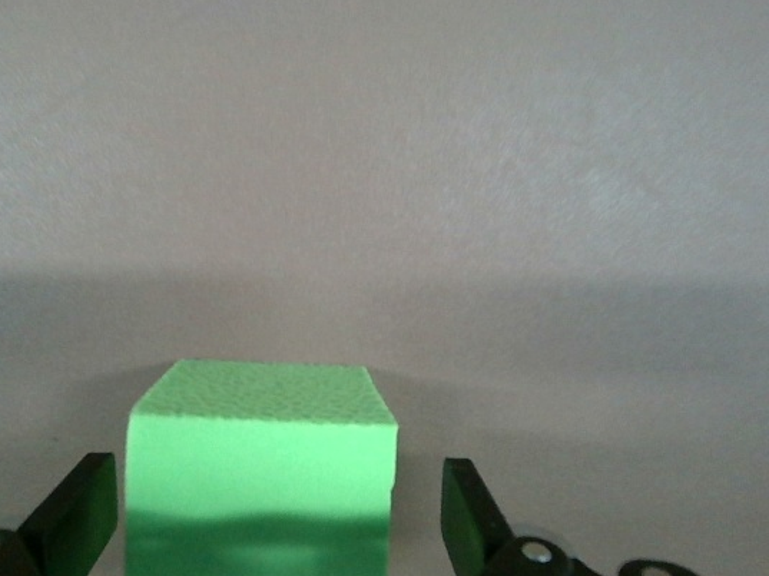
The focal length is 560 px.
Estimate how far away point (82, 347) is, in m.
0.176
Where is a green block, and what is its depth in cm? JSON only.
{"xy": [261, 463], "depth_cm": 11.5}
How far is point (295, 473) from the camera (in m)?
0.116
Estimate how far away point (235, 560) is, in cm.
11.6
